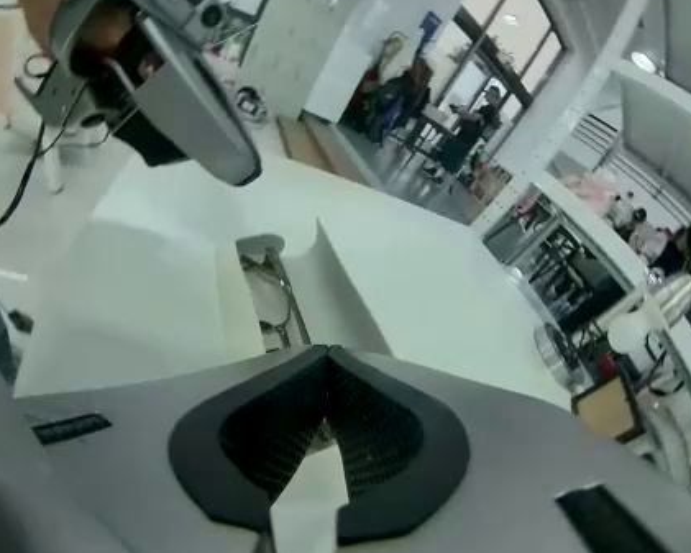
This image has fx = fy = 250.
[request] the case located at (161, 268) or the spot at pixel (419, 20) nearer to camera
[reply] The case located at (161, 268) is nearer.
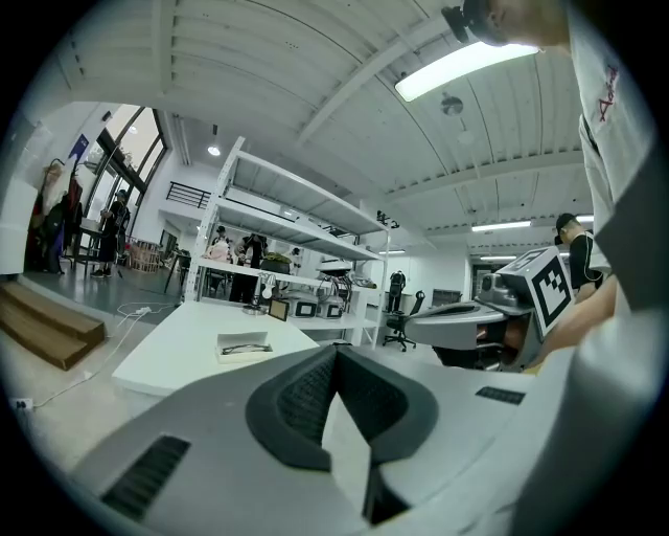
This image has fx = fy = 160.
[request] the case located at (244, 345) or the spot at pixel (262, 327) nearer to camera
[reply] The case located at (244, 345) is nearer.
